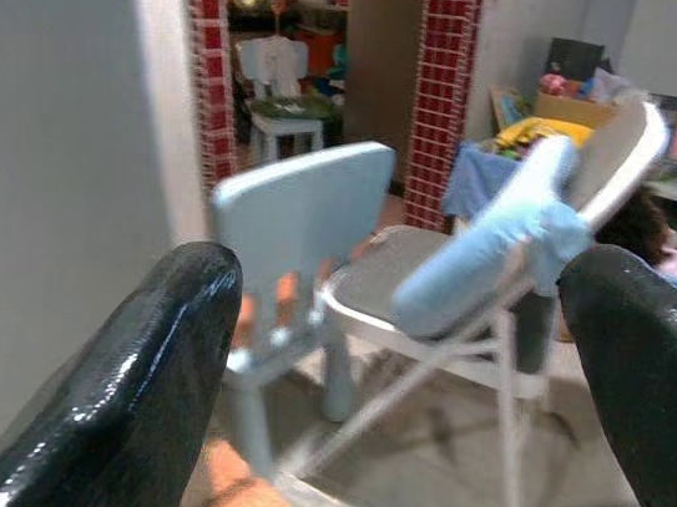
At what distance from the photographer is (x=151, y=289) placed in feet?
0.247

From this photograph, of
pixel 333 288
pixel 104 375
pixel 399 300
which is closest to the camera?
pixel 104 375

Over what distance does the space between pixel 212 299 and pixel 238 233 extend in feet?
2.062

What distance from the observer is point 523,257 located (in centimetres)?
60.2

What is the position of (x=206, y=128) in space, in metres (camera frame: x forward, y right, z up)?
(0.983, -0.254, 0.241)

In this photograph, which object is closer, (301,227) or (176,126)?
(301,227)

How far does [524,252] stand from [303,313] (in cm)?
44.3

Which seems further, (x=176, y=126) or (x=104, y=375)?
(x=176, y=126)

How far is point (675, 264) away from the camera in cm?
115.9

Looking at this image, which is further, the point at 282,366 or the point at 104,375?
the point at 282,366

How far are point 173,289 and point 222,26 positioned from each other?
979 millimetres

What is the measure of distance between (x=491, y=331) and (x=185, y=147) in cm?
65.1

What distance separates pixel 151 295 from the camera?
0.074 meters

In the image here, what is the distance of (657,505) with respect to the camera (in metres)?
0.070

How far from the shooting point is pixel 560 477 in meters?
0.989

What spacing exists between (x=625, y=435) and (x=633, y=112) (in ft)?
2.684

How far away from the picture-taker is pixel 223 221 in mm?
669

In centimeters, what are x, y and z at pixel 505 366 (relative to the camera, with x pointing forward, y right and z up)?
(70.2, 23.6, -16.0)

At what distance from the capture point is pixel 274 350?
0.902 meters

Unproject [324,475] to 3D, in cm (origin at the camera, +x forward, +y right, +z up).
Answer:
(100.3, -2.6, -43.9)

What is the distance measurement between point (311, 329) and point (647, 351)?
0.895 meters

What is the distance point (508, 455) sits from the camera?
0.758 m

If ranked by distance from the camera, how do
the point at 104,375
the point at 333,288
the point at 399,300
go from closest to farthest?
the point at 104,375 < the point at 399,300 < the point at 333,288
